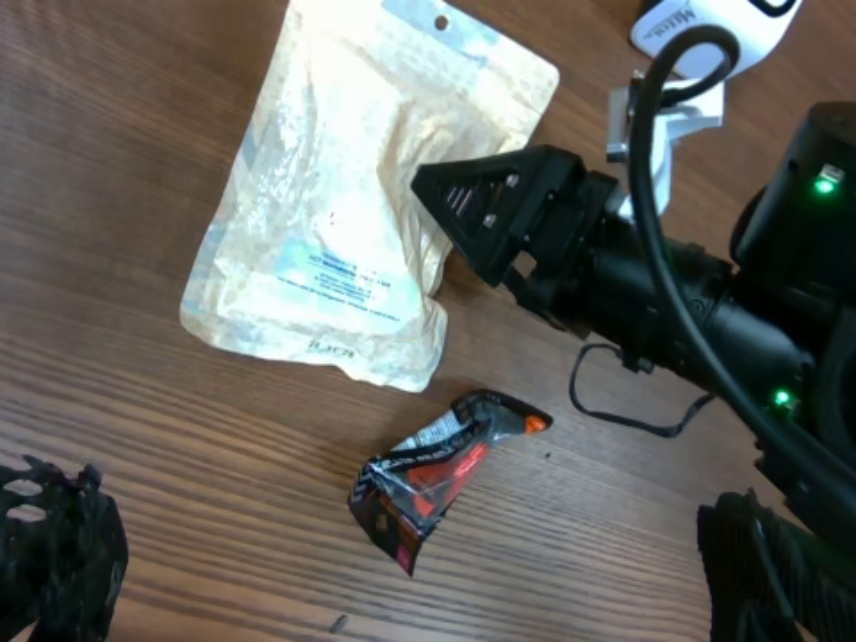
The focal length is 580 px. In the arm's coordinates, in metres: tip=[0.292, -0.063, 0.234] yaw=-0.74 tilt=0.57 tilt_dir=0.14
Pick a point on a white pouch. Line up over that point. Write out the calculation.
White pouch: pixel (403, 88)
Going straight down, the gripper lands at: (251, 369)
Offset right in the image ≈ 0.079 m
Offset up in the image ≈ 0.159 m
Image right, in the arm's axes = (cos(yaw), sin(yaw)) = (cos(-0.74), sin(-0.74)) = (0.738, -0.674)
Image up, in the arm's axes = (-sin(yaw), cos(yaw)) = (0.674, 0.738)
Move = offset right × image right + offset up × image up = 0.079 × (0.738, -0.674) + 0.159 × (0.674, 0.738) = (0.165, 0.064) m
New position = tip + move = (0.292, -0.063) + (0.165, 0.064) = (0.457, 0.001) m
Distance to move = √(0.165² + 0.064²) = 0.177 m
Lined up to begin with (within 0.02 m)? 0.177 ≥ 0.02, so no
